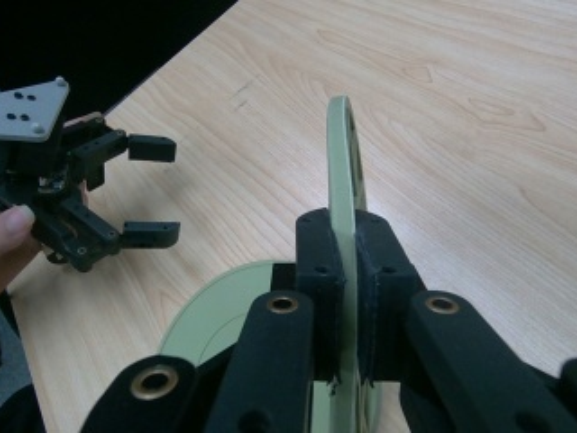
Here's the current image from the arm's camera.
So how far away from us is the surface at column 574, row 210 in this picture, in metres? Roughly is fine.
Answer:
Depth: 0.23 metres.
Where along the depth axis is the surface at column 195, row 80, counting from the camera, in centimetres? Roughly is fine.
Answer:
Estimated at 46 centimetres.
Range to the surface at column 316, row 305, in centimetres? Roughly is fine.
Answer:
8 centimetres, roughly.
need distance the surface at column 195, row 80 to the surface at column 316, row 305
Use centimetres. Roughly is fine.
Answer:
That's roughly 43 centimetres.
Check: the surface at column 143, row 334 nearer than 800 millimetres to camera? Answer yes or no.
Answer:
yes
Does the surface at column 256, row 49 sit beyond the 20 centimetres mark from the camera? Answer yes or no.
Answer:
yes
